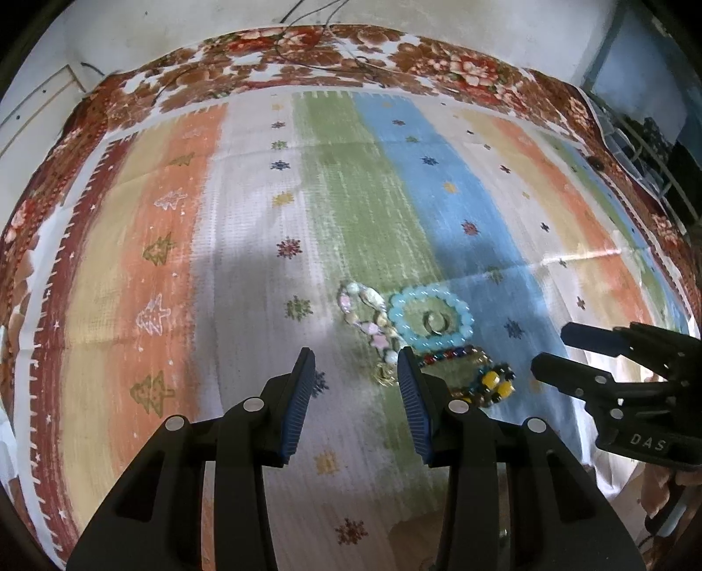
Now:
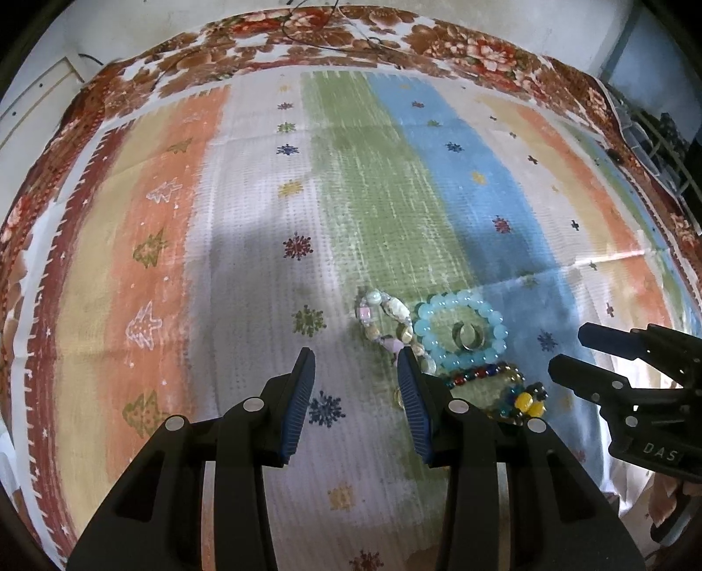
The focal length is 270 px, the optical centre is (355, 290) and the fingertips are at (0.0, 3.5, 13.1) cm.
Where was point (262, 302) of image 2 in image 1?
[258, 294]
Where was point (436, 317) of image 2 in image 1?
[408, 306]
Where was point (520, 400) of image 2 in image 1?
[486, 378]
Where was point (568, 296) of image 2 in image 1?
[535, 289]
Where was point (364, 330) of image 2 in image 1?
[344, 316]
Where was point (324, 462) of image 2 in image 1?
[310, 430]
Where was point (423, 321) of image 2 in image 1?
[396, 309]
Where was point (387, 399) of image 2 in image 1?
[365, 374]
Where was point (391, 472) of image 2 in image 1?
[370, 441]
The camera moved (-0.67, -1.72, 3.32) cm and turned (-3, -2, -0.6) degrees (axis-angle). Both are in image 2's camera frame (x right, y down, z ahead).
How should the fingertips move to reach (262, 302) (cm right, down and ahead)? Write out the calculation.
Match in image 1: (258, 294)
Lens distortion: small
Without the rotation = (258, 294) rotated by (3, 2, 0.6) degrees = (268, 279)
Shift in y = 279 - 302 = -23 px
Pixels from centre = 279 - 290 = -11 px
Depth = (focal length · move down - pixels from centre · move ahead) / shift = (270 · (-1.72) - (-11) · 3.32) / (-23) = (-464.4 - (-36.52)) / (-23) = -427.88 / (-23) = 18.6 cm
Right of the camera ≈ -6.7 cm
Down from the camera ≈ 0.9 cm
From the fingertips = (right, down, depth) - fingertips = (-6.7, 0.9, 18.6) - (0.0, 3.5, 13.1) = (-6.7, -2.6, 5.5) cm
Would the fingertips close on that exact spot? no
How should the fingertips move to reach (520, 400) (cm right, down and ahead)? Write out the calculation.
Match in image 1: (486, 378)
Lens distortion: too large to triangulate
Estimated depth ≈ 15.4 cm
Right of the camera ≈ 11.6 cm
Down from the camera ≈ 7.8 cm
From the fingertips = (right, down, depth) - fingertips = (11.6, 7.8, 15.4) - (0.0, 3.5, 13.1) = (11.6, 4.3, 2.3) cm
Would the fingertips close on that exact spot? no
